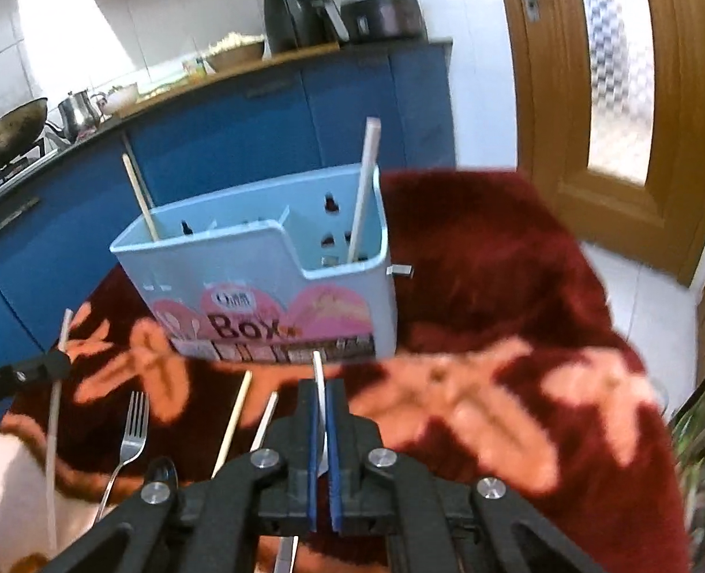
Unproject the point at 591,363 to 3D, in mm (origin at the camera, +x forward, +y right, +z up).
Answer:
(192, 160, -48)

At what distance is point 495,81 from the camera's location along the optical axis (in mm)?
1139

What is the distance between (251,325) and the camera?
0.748 ft

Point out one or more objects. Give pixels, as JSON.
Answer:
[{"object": "slippery metal utensil", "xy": [318, 369]}]

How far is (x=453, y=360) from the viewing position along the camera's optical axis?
0.722 ft

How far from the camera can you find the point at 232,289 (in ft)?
0.689

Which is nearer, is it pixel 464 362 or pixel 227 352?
pixel 464 362

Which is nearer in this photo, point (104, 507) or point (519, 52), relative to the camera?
point (104, 507)

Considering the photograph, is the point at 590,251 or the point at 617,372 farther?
the point at 590,251

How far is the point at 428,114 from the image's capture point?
1222mm

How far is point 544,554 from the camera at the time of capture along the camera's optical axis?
0.154 feet

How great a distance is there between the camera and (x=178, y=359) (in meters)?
0.263

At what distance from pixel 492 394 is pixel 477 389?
0.010 meters

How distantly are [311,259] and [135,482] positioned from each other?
8.08 inches

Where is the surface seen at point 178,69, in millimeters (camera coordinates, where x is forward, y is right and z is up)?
(947, -577, 762)

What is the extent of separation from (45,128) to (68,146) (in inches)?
20.40

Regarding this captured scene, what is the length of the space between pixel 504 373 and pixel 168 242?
0.222 meters

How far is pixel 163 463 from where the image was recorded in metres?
0.173
